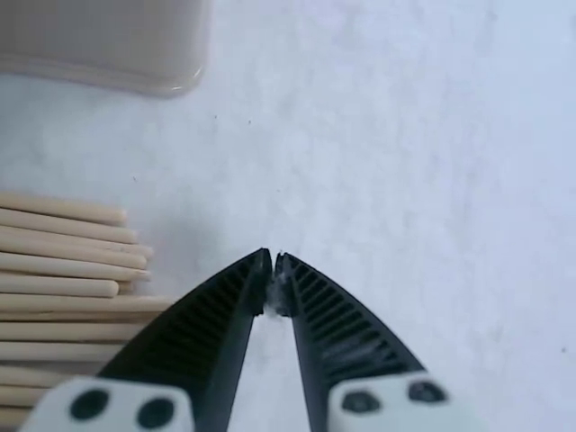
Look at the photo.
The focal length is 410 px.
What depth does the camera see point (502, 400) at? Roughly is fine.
19 centimeters.
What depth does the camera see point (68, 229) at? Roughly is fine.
16 centimeters.
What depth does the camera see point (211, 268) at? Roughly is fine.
17 centimeters.
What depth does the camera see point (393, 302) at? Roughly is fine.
19 centimeters.
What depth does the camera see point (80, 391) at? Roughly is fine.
7 centimeters.
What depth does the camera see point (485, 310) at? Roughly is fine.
20 centimeters.
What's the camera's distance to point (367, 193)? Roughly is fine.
20 centimeters.
